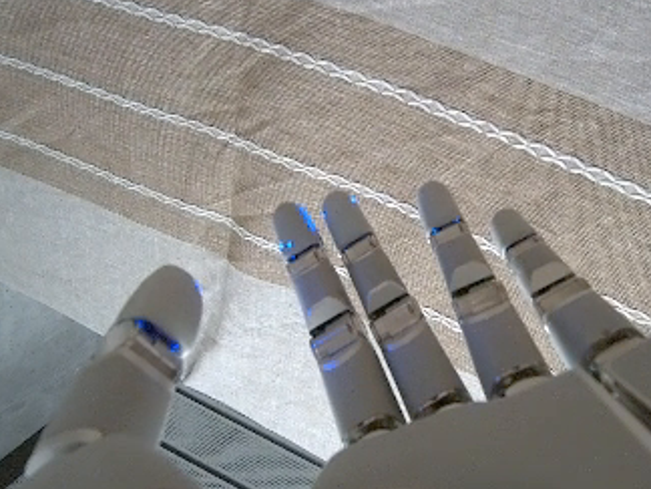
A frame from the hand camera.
farthest of pixel [338, 178] and pixel [55, 123]: Pixel [55, 123].
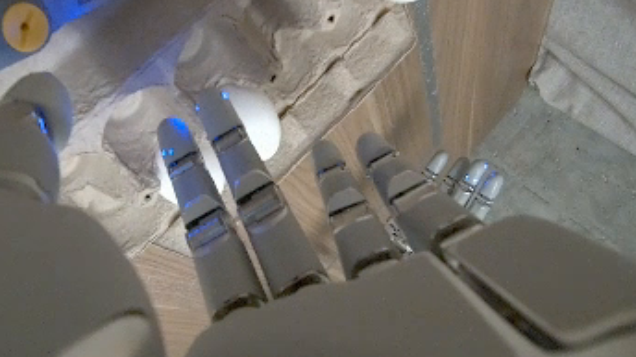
farthest of pixel [407, 28] and pixel [126, 26]: Pixel [407, 28].
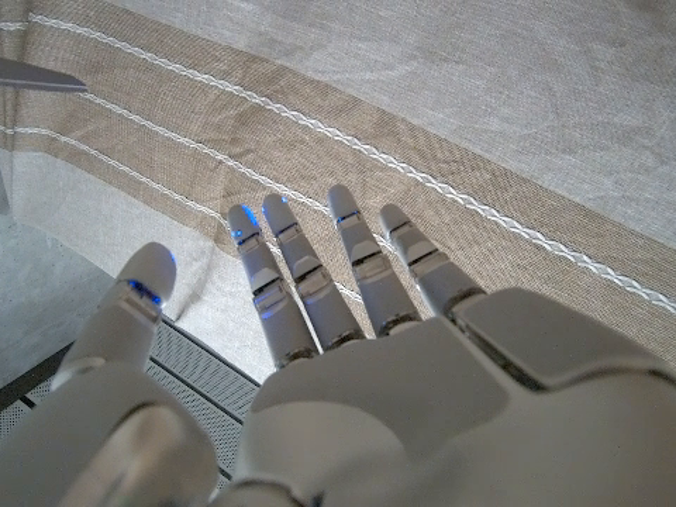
farthest of pixel [216, 86] and pixel [223, 245]: Pixel [223, 245].
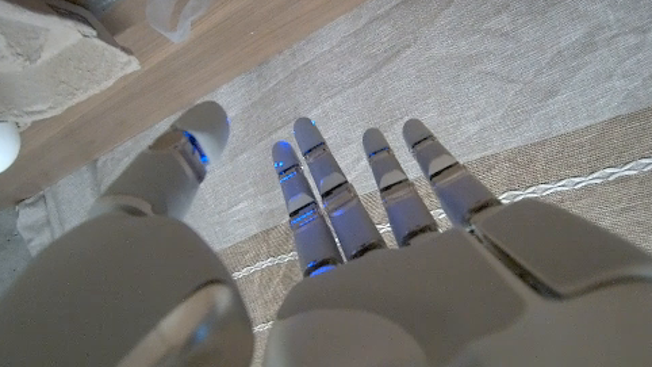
farthest of pixel [20, 228] and pixel [562, 122]: Pixel [20, 228].
